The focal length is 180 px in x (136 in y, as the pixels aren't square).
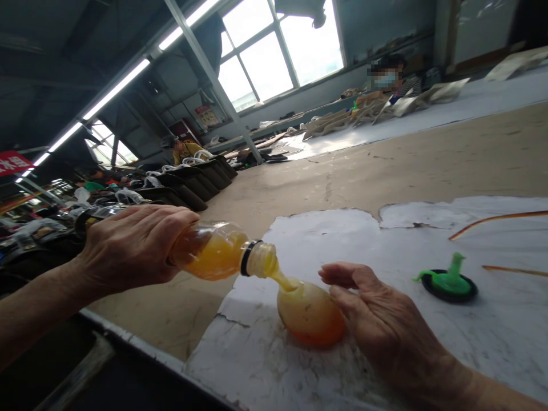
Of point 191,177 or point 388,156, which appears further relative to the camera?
point 191,177

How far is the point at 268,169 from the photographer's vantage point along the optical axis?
0.880 m

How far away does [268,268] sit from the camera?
0.536ft

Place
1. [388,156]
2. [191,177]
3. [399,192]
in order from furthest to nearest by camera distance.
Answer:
[191,177] → [388,156] → [399,192]

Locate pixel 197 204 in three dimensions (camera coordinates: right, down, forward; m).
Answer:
(-0.296, -0.006, 0.679)

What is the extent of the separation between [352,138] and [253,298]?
1050mm

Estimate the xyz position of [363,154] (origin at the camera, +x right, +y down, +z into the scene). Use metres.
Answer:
(0.310, -0.240, 0.684)

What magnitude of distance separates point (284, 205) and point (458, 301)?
384mm

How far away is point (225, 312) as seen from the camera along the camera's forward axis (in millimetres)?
257

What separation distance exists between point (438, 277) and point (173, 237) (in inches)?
10.78

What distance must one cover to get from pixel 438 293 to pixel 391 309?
0.341 feet

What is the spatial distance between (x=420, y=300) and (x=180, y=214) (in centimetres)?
27.7

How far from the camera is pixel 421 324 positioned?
0.151 meters

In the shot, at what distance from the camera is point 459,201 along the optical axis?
341 mm

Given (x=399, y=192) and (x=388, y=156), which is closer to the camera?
(x=399, y=192)

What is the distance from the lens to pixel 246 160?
42.46 inches

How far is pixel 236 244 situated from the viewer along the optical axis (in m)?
0.154

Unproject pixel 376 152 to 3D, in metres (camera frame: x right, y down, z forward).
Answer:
(0.336, -0.233, 0.655)

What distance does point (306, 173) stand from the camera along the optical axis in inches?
26.75

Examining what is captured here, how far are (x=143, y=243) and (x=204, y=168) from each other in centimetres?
72.2

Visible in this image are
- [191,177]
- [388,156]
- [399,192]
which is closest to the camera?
[399,192]

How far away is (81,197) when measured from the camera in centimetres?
224.5
